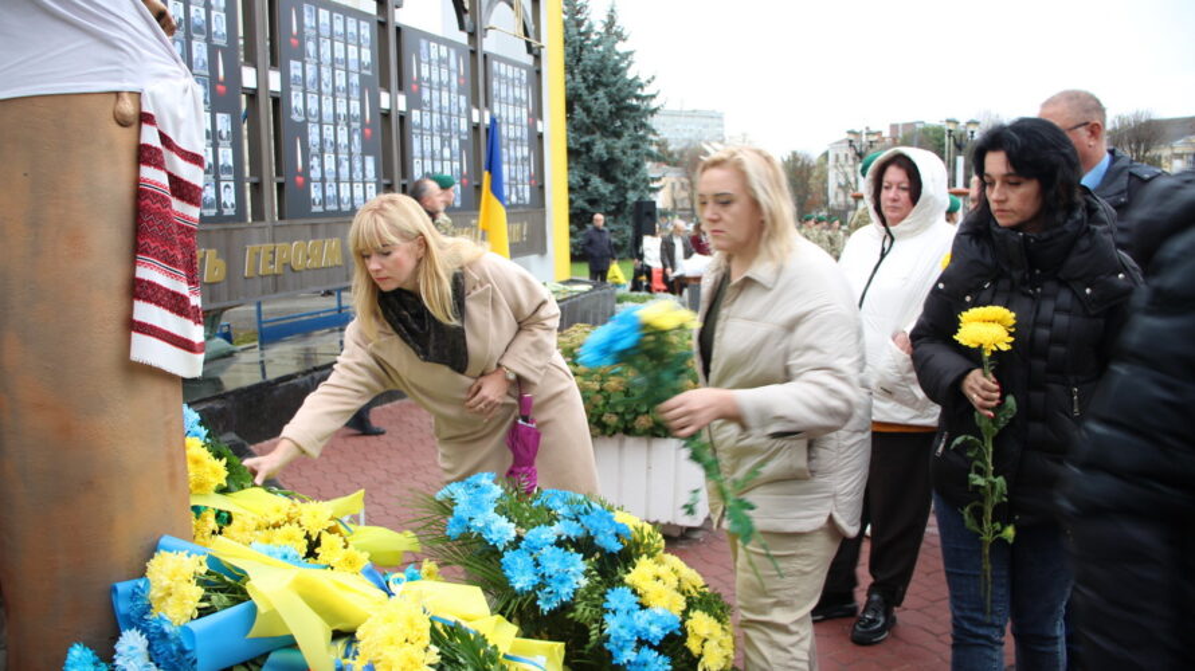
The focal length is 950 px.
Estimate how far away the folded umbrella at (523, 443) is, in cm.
331.4
